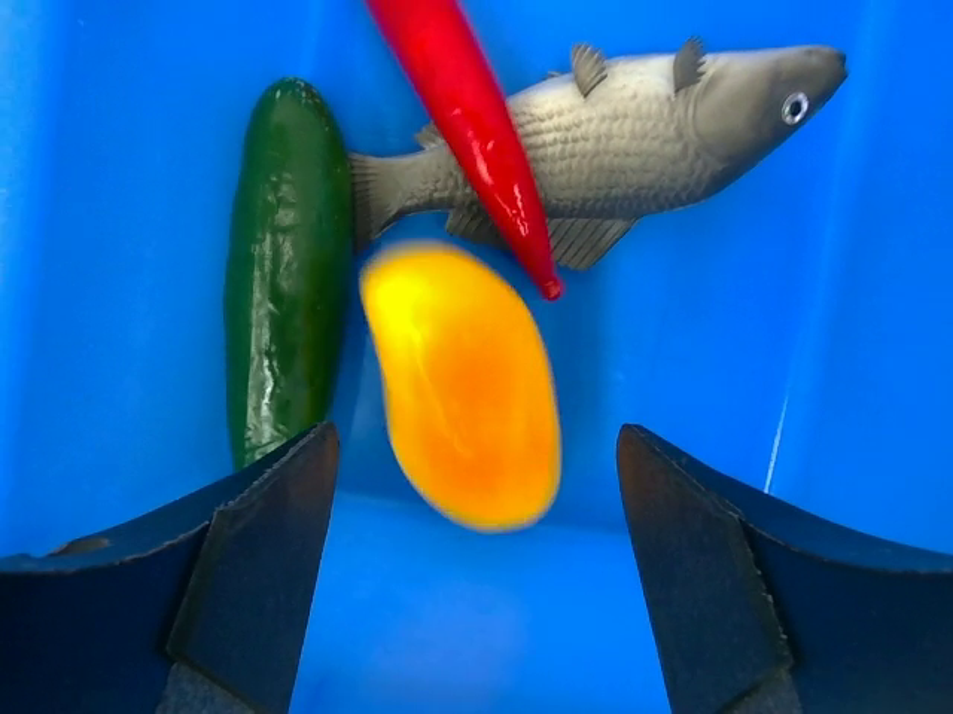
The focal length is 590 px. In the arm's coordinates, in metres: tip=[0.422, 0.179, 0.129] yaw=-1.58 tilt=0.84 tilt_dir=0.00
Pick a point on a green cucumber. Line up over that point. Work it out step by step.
Green cucumber: at (292, 214)
Where the gripper would land: (479, 413)
Gap right in the image ≈ -0.070 m
Gap up in the image ≈ 0.072 m
Image right, in the arm's axes = (cos(yaw), sin(yaw)) = (cos(-1.58), sin(-1.58)) = (-0.009, -1.000)
Image up, in the arm's axes = (-sin(yaw), cos(yaw)) = (1.000, -0.009)
Move = gap right × image right + gap up × image up = -0.070 × (-0.009, -1.000) + 0.072 × (1.000, -0.009) = (0.073, 0.069) m
Target = tip + move = (0.422, 0.179) + (0.073, 0.069) = (0.495, 0.248) m
Distance to move = √(0.073² + 0.069²) = 0.100 m
Lined up before the move (within 0.02 m)? 0.100 ≥ 0.02, so no
